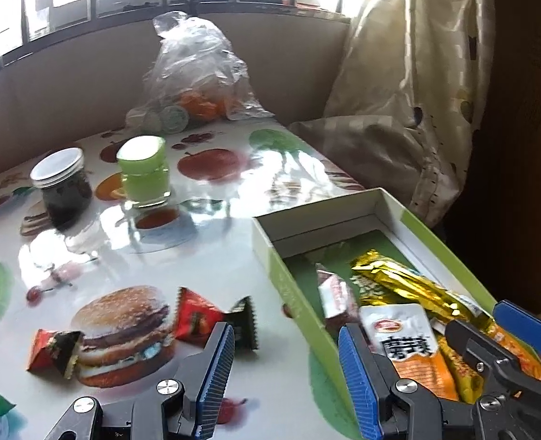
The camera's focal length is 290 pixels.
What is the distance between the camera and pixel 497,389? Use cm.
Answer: 8.0 cm
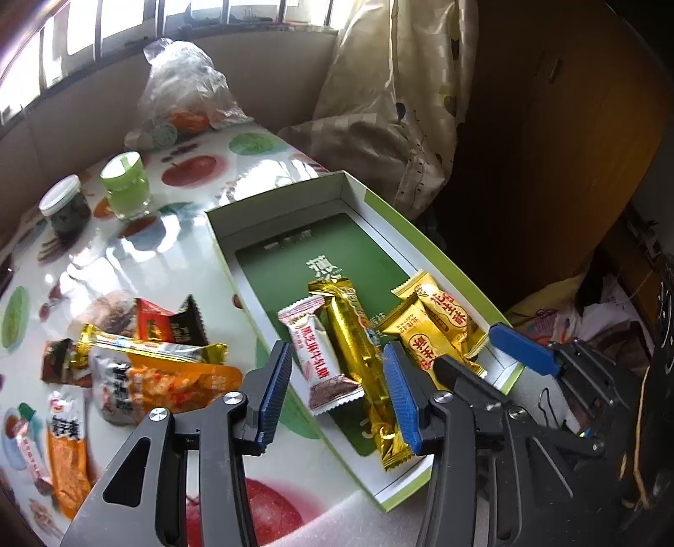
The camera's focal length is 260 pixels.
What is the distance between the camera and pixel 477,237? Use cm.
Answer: 78.2 cm
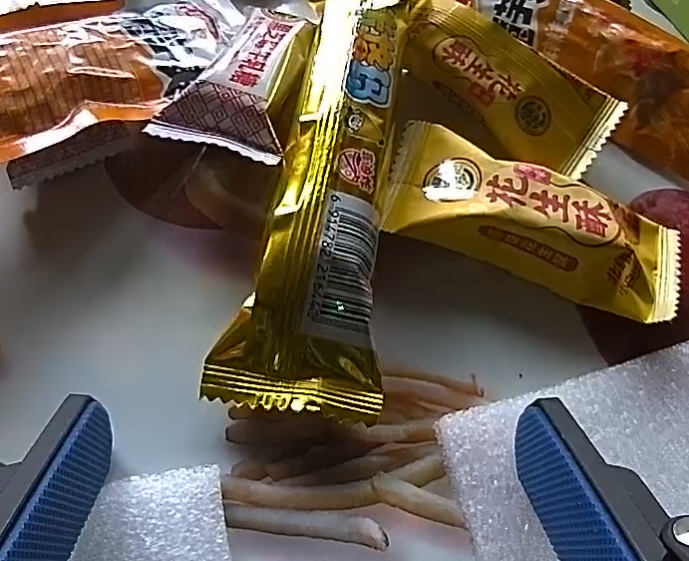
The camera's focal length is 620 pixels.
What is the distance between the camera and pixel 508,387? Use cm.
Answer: 13.4 cm
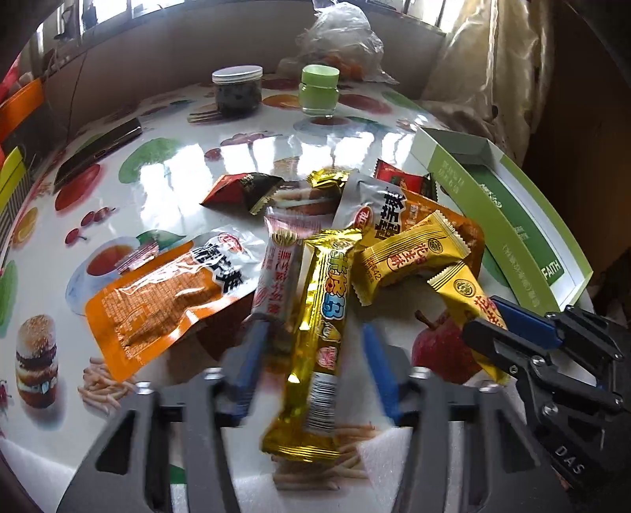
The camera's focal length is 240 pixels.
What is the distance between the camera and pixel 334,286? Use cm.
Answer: 12.0 cm
